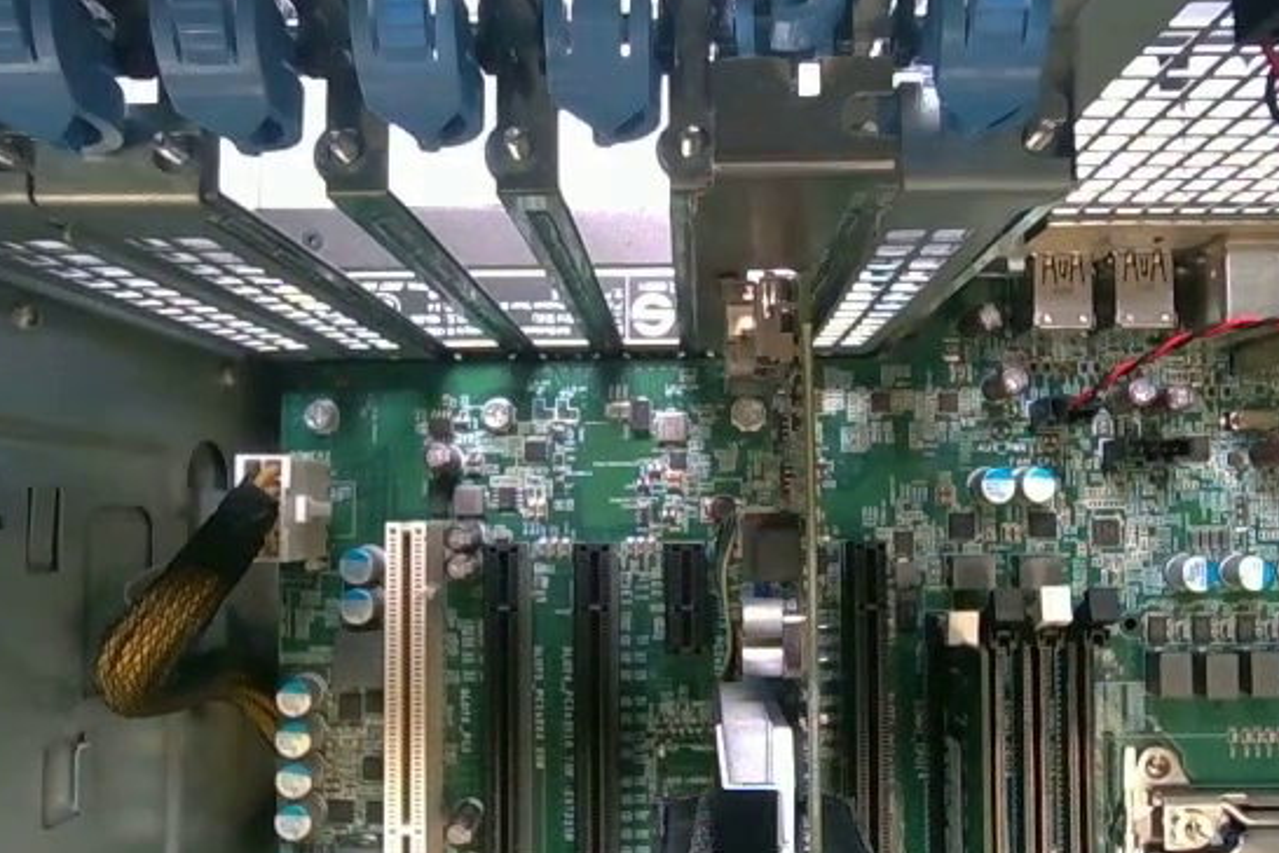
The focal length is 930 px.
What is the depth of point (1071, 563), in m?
0.214
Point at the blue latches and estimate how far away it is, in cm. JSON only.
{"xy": [603, 22], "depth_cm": 9.3}
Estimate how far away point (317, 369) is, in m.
0.218
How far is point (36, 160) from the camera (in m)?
0.107
